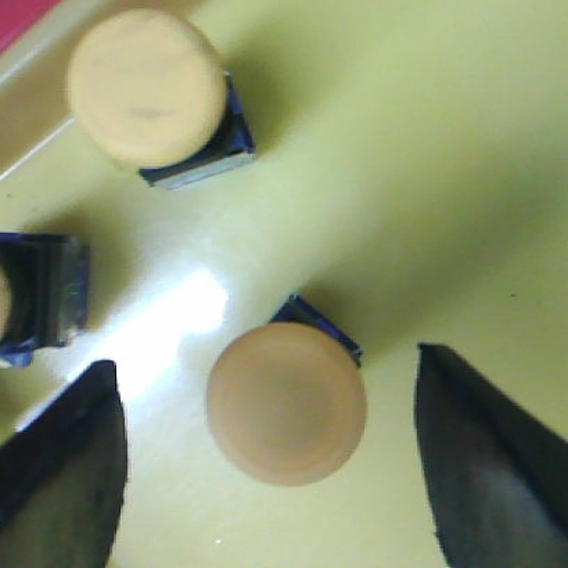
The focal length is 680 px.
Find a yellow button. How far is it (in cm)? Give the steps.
Pixel: (287, 394)
Edges: (286, 323), (286, 484)
Size in pixels = 484 - 323 = 161 px
Real size ≈ 3.6 cm
Depth = focal length * real size / size in pixels = 680 * 3.6 / 161 = 15.2 cm
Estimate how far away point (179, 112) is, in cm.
16.2
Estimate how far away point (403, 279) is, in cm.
23.1
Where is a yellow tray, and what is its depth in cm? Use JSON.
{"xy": [471, 82], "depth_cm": 23.1}
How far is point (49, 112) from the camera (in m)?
0.235
